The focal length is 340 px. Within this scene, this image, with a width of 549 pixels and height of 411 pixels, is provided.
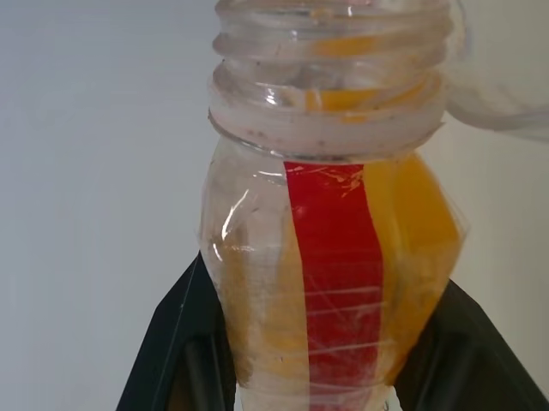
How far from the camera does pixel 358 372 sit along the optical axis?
0.220 feet

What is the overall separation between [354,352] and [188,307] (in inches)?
1.27

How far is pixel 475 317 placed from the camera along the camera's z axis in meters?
0.063

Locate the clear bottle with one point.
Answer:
(334,258)

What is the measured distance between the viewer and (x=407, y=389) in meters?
0.067

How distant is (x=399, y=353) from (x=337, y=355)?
0.013 metres

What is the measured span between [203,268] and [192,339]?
1.3 centimetres

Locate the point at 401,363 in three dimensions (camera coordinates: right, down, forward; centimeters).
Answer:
(2.5, 3.1, 6.7)

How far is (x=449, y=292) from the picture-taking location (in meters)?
0.066

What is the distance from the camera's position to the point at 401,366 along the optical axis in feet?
0.222

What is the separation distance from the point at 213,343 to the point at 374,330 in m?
0.030

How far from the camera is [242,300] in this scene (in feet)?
0.208

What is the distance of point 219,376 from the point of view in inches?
2.60

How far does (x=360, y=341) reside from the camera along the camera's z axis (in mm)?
63

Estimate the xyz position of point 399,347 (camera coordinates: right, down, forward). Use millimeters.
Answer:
(24, 27, 65)
